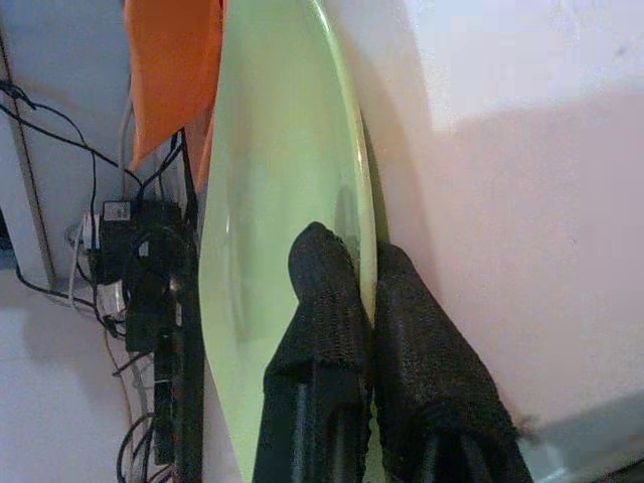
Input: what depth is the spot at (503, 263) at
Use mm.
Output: Approx. 79 millimetres
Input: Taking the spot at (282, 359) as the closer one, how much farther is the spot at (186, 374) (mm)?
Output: Approx. 386 millimetres
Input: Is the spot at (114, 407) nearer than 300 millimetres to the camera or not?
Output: No
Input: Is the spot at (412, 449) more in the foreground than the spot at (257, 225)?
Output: Yes
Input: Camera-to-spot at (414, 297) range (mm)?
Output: Approx. 74 millimetres
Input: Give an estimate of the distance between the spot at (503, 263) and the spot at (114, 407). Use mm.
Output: Approx. 678 millimetres
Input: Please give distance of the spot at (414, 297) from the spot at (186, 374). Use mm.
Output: Approx. 433 millimetres
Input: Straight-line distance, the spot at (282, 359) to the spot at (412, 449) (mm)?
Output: Approx. 23 millimetres
